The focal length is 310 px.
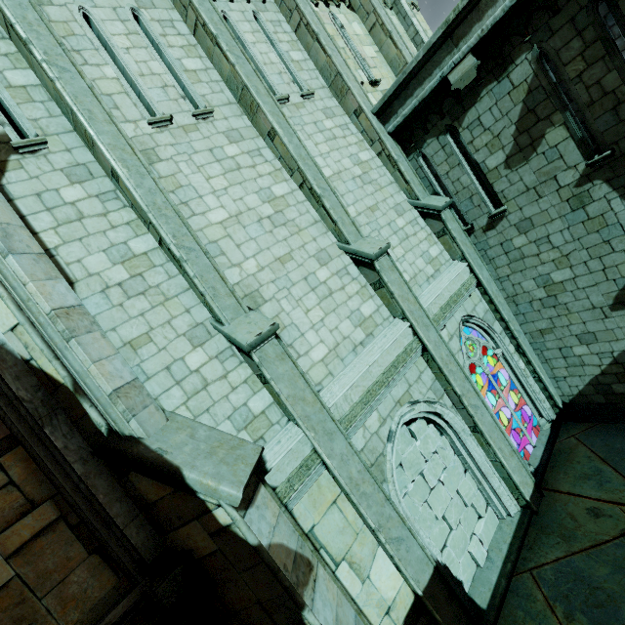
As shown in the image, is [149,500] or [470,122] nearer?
[149,500]

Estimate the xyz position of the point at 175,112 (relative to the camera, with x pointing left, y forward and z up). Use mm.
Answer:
(2749, 6262, 4002)

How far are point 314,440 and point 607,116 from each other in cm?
812

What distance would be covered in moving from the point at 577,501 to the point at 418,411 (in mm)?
4209

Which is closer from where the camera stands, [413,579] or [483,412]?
[413,579]

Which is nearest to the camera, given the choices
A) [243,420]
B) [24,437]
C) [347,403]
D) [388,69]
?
[24,437]

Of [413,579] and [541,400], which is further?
[541,400]

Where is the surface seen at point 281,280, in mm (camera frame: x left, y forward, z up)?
(607, 6164, 626)

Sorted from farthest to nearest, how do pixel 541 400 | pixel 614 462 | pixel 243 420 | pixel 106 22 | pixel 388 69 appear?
1. pixel 388 69
2. pixel 541 400
3. pixel 614 462
4. pixel 106 22
5. pixel 243 420

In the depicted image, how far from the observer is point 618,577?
5.55 meters

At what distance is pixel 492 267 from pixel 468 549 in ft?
22.9

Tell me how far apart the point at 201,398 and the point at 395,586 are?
4688 mm

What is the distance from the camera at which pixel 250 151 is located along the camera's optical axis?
270 inches

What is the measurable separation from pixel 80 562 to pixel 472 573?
24.5 ft

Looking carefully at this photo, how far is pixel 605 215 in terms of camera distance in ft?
21.8

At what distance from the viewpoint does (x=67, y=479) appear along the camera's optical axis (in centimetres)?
386

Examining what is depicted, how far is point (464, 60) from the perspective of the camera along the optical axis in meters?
6.82

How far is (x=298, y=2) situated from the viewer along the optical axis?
822 centimetres

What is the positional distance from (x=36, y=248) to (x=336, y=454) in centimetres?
524

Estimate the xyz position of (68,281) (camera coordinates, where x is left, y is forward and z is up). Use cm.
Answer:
(355, 455, 45)

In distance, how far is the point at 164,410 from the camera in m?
4.56

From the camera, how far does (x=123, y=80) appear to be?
5887 millimetres

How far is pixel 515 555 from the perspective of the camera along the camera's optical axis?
6715 mm
